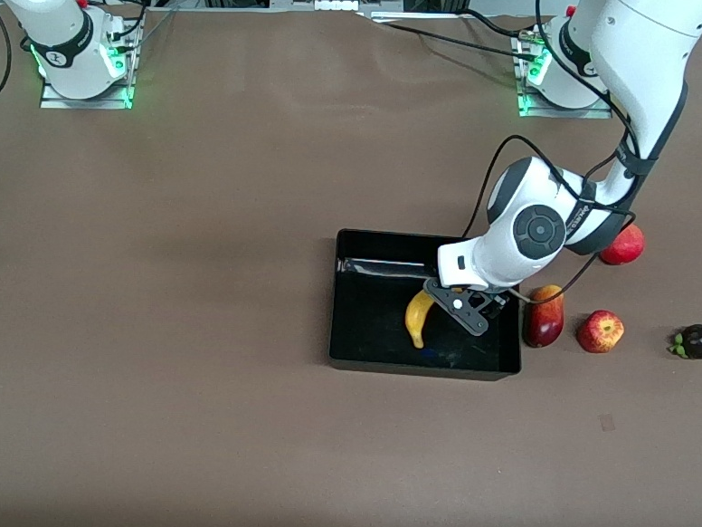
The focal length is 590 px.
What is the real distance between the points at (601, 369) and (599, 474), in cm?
18.7
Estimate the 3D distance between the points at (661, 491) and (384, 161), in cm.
79.0
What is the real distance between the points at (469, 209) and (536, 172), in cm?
37.9
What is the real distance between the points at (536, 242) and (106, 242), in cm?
80.7
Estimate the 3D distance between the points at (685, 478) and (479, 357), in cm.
39.8
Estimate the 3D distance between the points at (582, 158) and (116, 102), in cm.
99.1
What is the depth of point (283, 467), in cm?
102.2
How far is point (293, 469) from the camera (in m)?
1.024
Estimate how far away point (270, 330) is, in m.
1.100
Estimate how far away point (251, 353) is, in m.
1.088
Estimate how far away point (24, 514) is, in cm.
99.6
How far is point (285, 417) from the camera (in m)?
1.049
